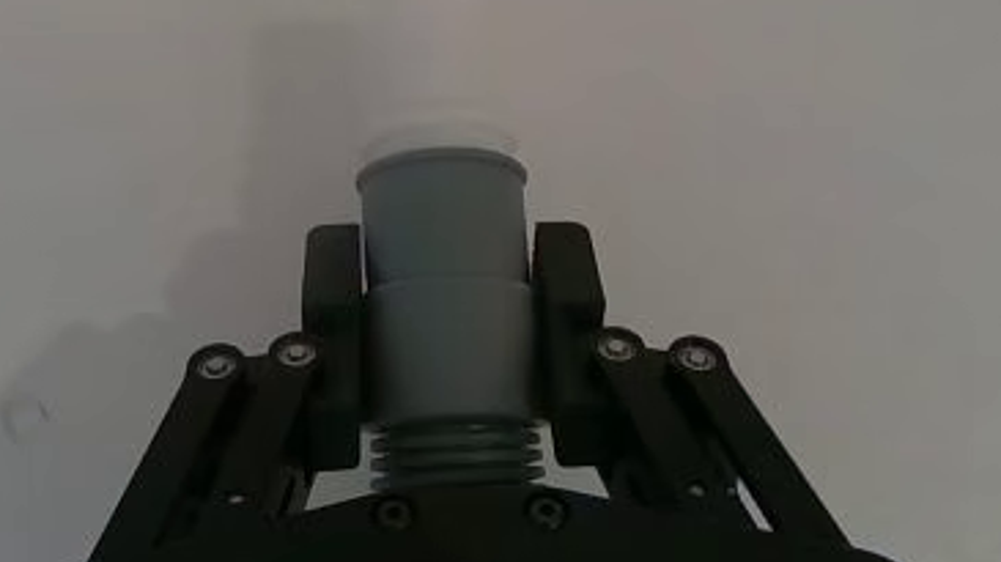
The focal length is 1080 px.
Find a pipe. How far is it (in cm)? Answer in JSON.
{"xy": [440, 305], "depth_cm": 15.2}
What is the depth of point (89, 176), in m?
0.199
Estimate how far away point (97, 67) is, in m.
0.205
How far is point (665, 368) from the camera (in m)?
0.146
